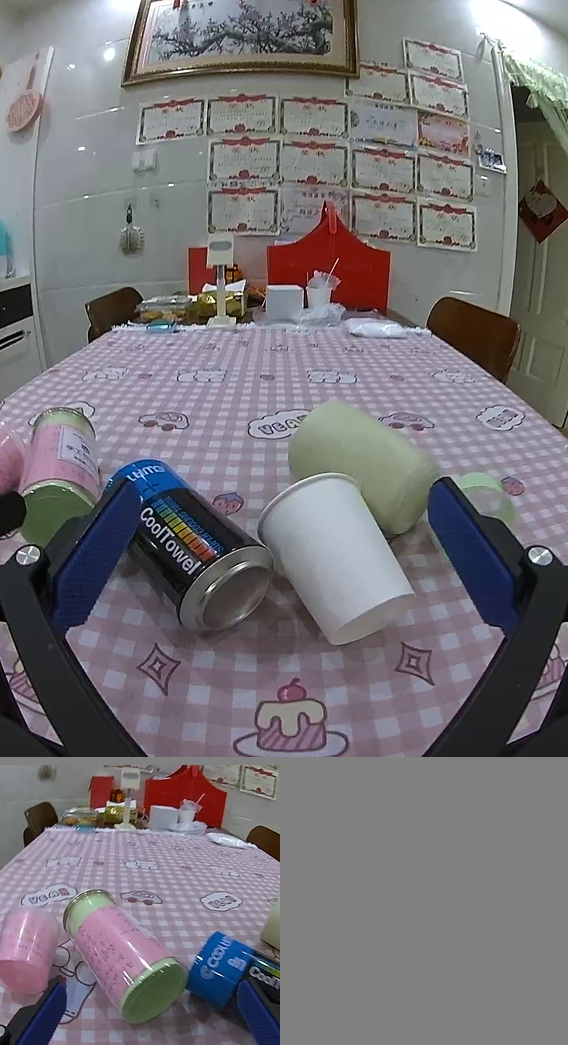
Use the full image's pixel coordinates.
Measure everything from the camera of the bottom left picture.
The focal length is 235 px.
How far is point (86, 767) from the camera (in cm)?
103.2
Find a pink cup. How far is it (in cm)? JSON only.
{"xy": [23, 949], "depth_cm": 17.7}
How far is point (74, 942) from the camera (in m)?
0.224
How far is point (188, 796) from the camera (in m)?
1.014
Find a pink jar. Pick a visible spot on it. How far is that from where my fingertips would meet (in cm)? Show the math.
Where the fingertips would meet: at (151, 980), depth ≈ 13.1 cm
Pink jar: at (126, 956), depth ≈ 17.4 cm
Ahead = object depth - fingertip depth = 17.4 - 13.1 = 4.3 cm
Right of the fingertips ≈ -1.9 cm
Down from the fingertips ≈ -0.6 cm
Straight-line distance = √(ahead² + right² + down²) = √(4.3² + (-1.9)² + (-0.6)²) = 4.7 cm
